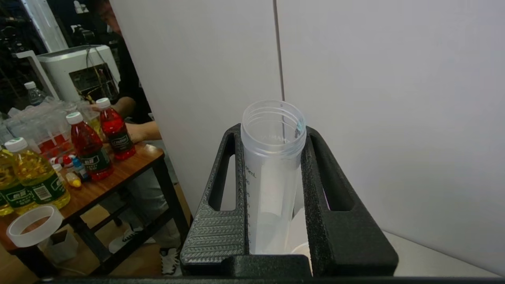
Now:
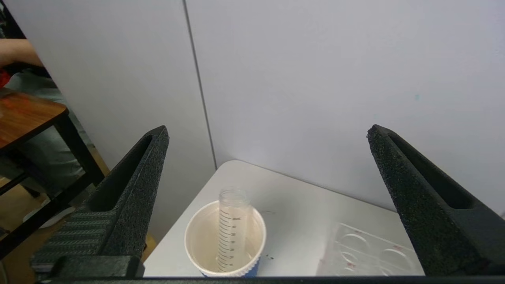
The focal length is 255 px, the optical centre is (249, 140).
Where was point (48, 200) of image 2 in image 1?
[130, 230]
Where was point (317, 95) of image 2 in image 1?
[403, 151]
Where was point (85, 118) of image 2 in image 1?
[177, 160]
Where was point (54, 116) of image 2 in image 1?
[155, 158]
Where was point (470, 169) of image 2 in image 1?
out of view
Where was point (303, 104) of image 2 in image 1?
[389, 158]
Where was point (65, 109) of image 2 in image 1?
[163, 153]
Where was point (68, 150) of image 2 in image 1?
[158, 187]
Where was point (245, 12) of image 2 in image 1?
[336, 82]
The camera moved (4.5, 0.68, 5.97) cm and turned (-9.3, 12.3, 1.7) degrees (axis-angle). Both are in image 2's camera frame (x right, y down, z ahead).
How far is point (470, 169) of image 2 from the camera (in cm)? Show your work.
In image 1: out of view, so can't triangulate
Estimated depth ≈ 28.1 cm
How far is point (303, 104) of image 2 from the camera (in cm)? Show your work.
In image 1: (389, 158)
Lens distortion: small
With the camera's turn undone = (389, 158) rotated by (9.3, -12.3, -1.7) degrees = (324, 114)
Shift in x = 324 - 303 = 21 px
Pixels from centre = 324 - 249 = 75 px
Depth = (focal length * move right - pixels from centre * move ahead) / shift = (255 * 4.5 - 75 * 5.97) / 21 = (1147.5 - 447.75) / 21 = 699.75 / 21 = 33.3 cm
